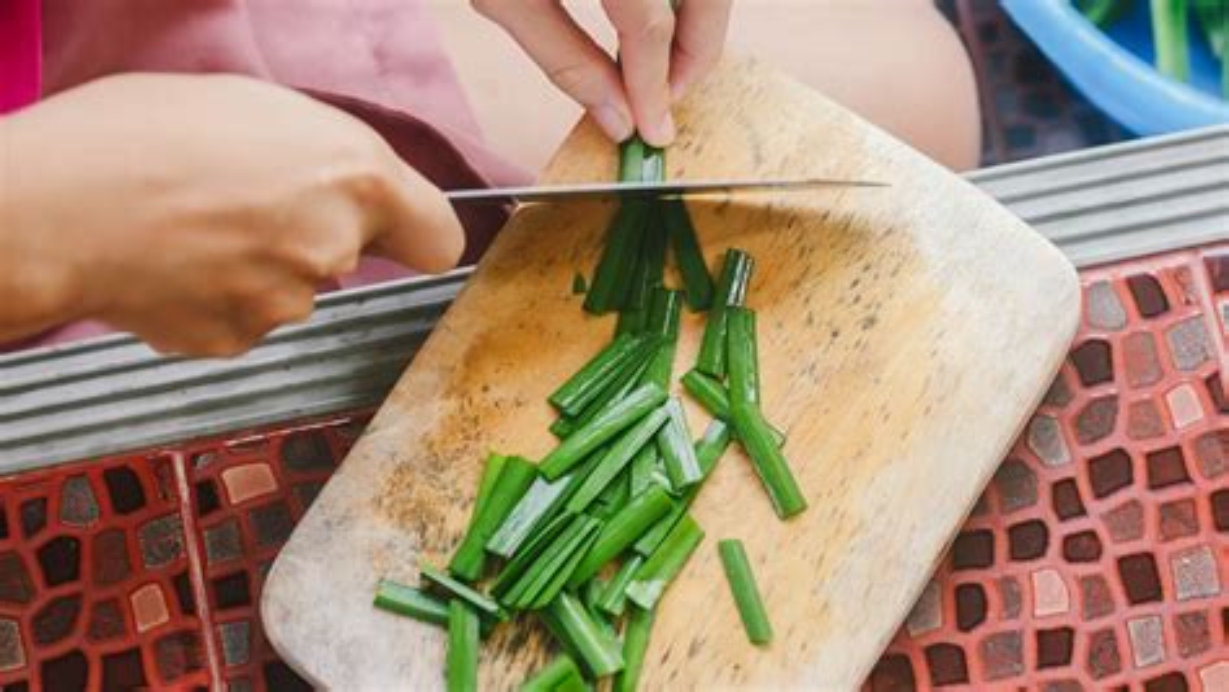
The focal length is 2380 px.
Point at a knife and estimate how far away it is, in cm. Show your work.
Location: (641, 190)
Edges: (444, 195), (885, 185)
Size in the image = sqrt((885 - 444)**2 + (195 - 185)**2) = 441 px
Actual size ~ 16.5 cm
Depth = focal length * actual size / size in the image = 2380 * 16.5 / 441 = 89.0 cm
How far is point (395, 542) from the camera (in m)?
0.88
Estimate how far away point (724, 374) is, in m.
0.90
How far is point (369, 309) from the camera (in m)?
0.94
